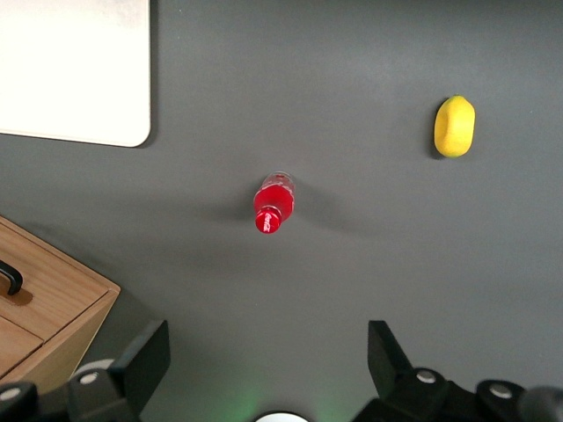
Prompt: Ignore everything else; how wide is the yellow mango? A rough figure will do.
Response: Approximately 0.05 m.

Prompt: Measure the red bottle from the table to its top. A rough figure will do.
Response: Approximately 0.19 m.

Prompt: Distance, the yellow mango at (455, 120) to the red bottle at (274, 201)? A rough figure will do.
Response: Approximately 0.27 m.

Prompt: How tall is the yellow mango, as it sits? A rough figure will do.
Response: Approximately 0.06 m.

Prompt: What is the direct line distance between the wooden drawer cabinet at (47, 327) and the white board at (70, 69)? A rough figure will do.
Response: Approximately 0.38 m.

